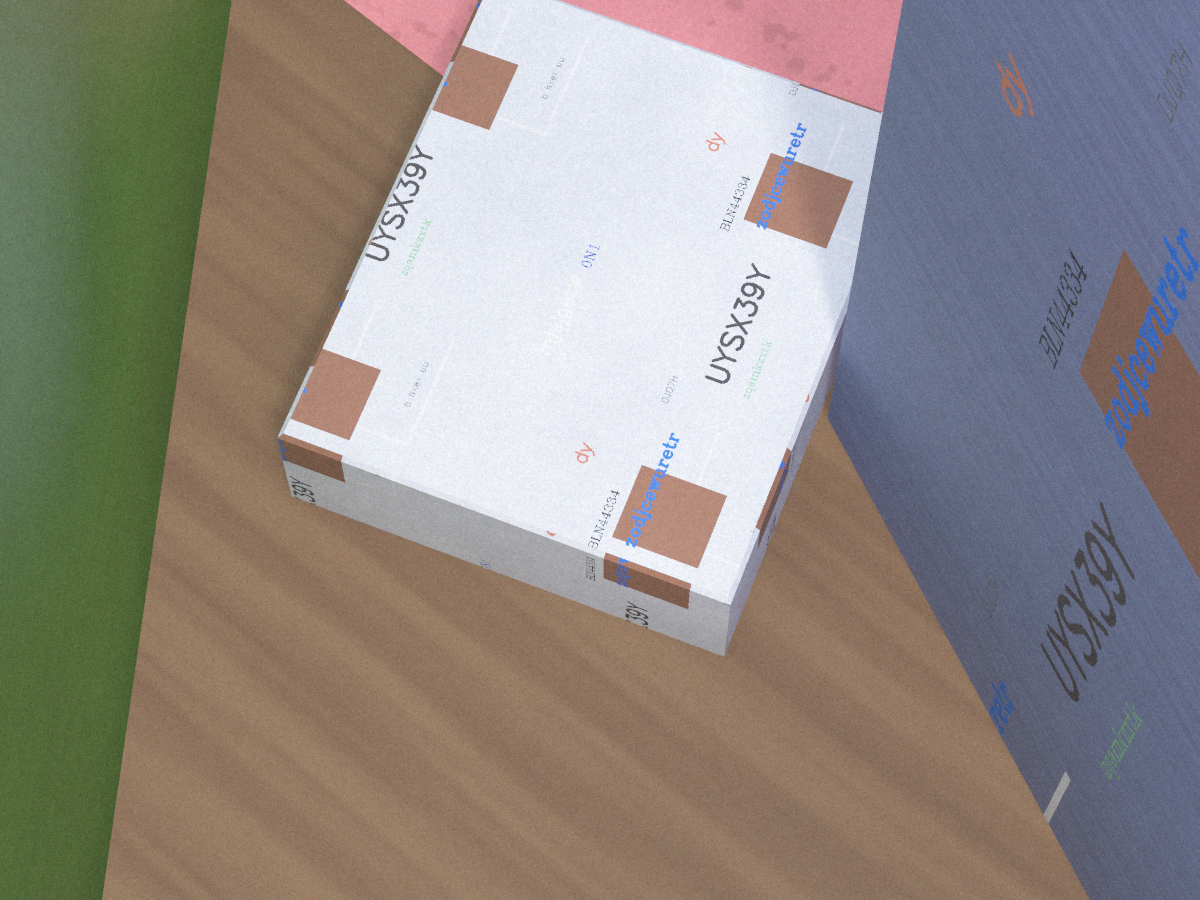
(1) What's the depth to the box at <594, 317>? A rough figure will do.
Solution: 20 in
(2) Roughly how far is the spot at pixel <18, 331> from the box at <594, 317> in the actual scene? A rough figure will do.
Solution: 5 in
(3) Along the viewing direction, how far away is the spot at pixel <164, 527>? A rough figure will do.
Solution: 21 in
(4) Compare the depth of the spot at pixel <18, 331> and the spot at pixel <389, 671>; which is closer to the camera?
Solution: the spot at pixel <18, 331>
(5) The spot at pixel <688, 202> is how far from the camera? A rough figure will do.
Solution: 20 in
